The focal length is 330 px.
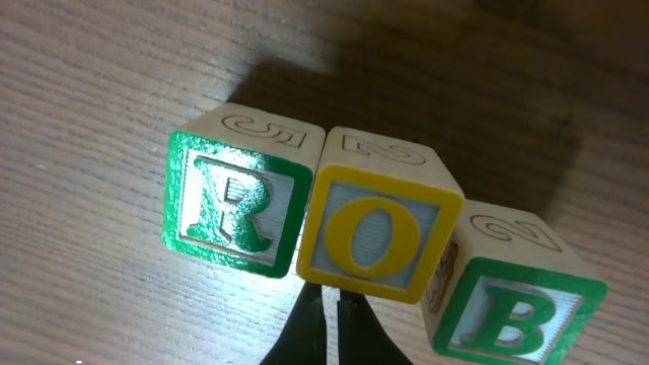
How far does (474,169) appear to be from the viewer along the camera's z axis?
0.092 m

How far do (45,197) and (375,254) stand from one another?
0.113 m

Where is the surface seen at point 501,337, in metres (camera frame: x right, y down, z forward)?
(0.042, 0.036, 0.075)

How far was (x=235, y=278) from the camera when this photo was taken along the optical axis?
4.56 inches

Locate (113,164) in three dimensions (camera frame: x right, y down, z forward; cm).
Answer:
(-6.5, -0.5, 10.3)

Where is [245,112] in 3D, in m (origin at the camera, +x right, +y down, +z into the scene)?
(-0.020, -0.018, 0.085)

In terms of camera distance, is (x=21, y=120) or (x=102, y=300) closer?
(x=21, y=120)

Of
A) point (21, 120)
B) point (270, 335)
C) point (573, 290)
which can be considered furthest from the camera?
point (270, 335)

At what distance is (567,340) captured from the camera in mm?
75

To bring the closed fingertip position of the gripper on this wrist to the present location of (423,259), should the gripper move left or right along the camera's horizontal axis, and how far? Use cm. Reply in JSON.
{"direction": "right", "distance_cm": 2.2}

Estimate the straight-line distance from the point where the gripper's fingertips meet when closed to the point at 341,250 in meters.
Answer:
0.032

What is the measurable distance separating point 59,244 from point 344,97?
114 millimetres

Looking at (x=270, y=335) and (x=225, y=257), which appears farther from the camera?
(x=270, y=335)

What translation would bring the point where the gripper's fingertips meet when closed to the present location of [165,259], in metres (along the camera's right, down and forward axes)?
(-0.055, -0.007, 0.021)

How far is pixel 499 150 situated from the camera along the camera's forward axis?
0.089m

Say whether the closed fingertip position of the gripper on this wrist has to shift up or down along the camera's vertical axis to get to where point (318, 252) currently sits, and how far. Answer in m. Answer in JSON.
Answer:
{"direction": "up", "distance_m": 0.019}

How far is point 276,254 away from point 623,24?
95 millimetres

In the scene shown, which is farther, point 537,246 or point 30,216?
point 30,216

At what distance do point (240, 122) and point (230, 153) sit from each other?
1.5cm

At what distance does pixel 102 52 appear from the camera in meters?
0.089

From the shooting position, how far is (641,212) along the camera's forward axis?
92 millimetres

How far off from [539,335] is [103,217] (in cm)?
13.1

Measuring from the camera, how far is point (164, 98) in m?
0.092

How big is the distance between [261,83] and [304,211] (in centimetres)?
4.0

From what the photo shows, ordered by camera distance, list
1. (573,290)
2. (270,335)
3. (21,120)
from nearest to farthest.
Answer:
(573,290) < (21,120) < (270,335)

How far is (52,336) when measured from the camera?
0.138 metres

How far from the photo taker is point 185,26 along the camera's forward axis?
84 mm
